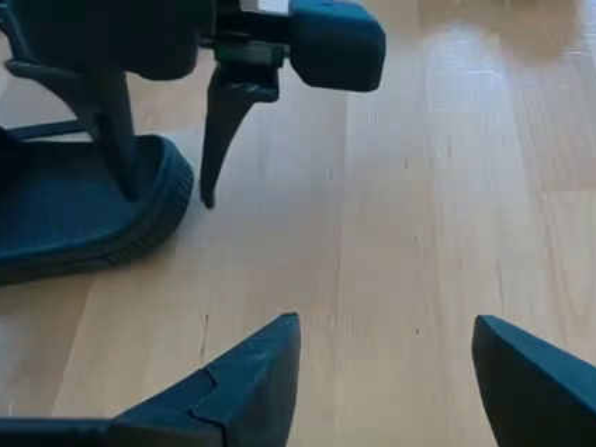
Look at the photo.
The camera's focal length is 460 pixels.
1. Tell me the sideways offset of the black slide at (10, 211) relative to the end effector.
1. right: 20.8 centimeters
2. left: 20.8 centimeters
2
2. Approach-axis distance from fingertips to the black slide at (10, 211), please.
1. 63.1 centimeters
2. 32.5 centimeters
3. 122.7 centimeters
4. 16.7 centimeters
4
